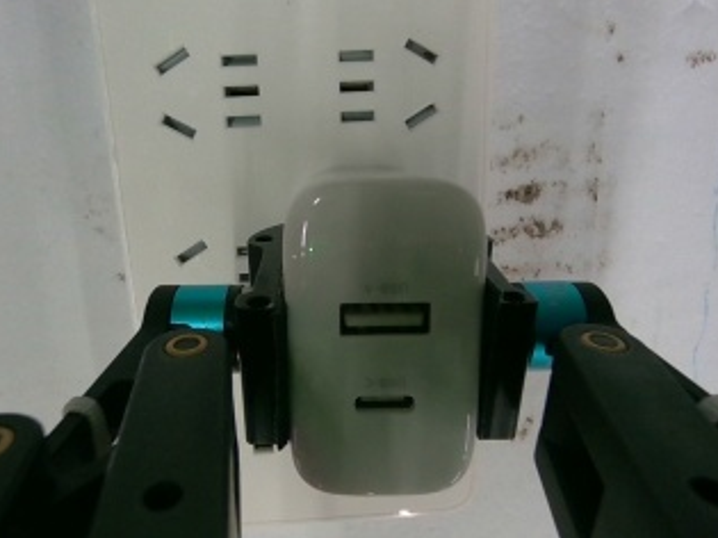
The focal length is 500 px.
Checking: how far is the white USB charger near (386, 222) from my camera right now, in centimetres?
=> Roughly 8.3 cm
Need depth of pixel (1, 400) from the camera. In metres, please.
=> Roughly 0.144 m
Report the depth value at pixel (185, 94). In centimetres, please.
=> Roughly 10.5 cm
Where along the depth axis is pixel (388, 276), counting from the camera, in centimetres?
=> Roughly 8.4 cm
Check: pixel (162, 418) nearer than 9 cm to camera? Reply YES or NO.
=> YES
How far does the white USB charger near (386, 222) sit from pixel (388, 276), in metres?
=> Roughly 0.009 m
